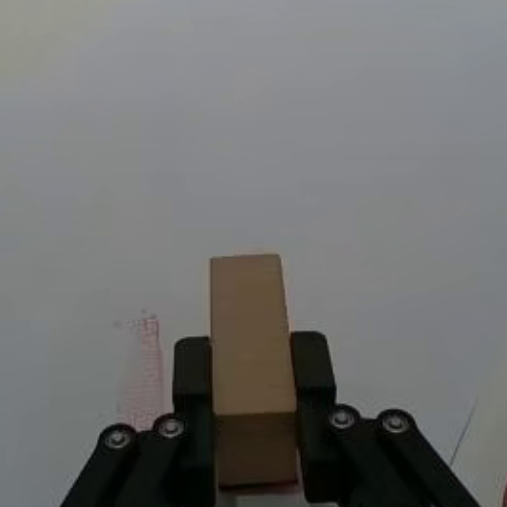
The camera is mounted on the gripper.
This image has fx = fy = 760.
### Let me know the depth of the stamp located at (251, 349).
~169 mm

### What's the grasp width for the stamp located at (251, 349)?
~18 mm

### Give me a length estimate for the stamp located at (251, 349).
~54 mm

